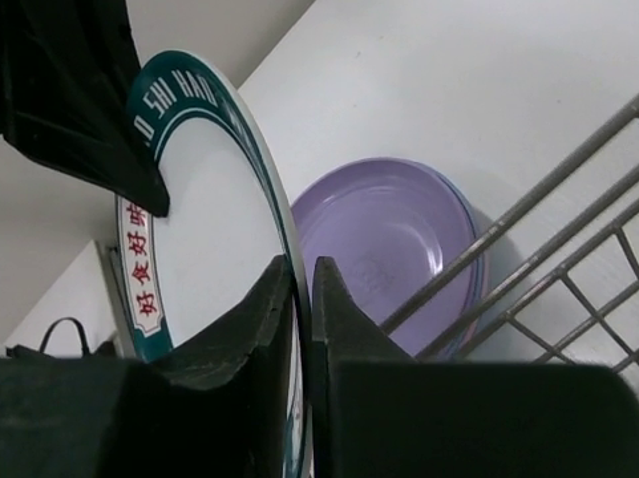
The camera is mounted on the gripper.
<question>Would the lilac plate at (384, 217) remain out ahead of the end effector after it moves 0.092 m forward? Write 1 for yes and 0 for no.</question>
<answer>1</answer>
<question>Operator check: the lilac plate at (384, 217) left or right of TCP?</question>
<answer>right</answer>
